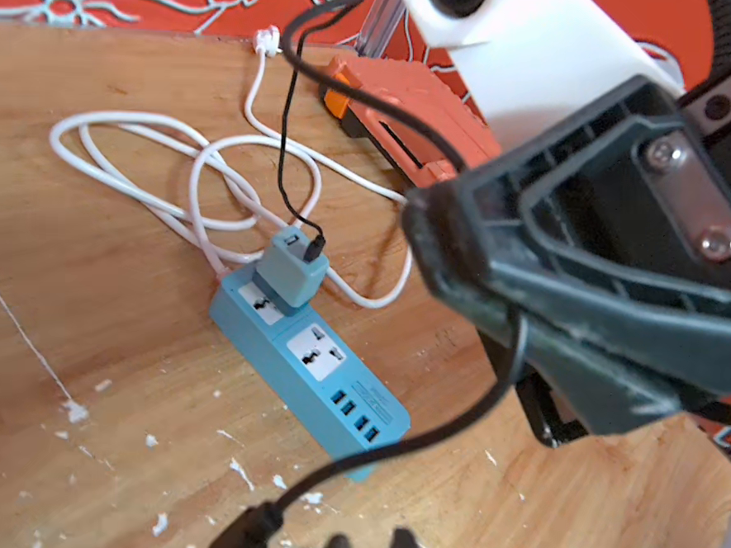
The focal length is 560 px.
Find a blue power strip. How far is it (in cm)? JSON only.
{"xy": [342, 402], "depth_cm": 36.7}
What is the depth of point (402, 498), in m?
0.38
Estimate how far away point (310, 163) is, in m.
0.58
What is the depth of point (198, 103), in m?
0.56
